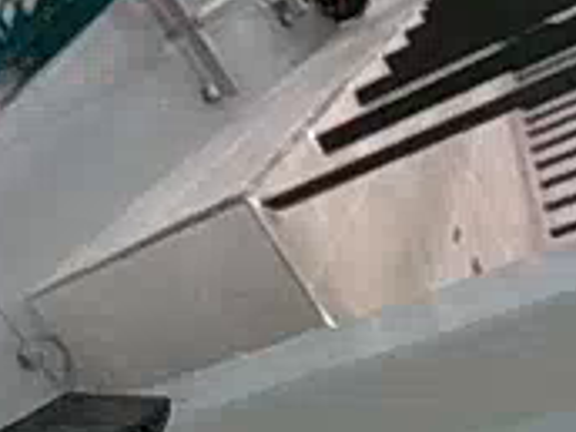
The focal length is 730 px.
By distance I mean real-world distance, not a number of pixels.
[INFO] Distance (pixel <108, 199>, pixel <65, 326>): 0.37 metres
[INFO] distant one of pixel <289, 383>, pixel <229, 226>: pixel <229, 226>
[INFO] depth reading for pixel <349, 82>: 1.75 metres
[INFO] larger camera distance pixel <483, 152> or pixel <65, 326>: pixel <483, 152>
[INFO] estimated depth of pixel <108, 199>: 1.69 metres
